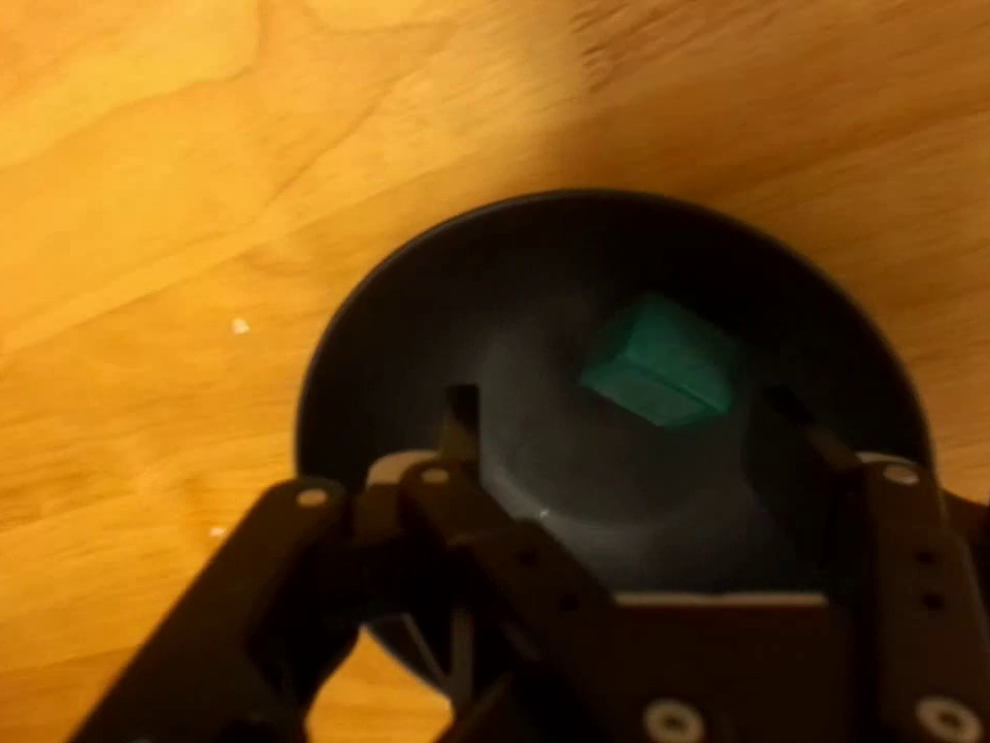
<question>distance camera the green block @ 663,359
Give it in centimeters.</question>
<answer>around 20.9 centimeters</answer>
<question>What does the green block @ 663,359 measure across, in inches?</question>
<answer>around 1.6 inches</answer>
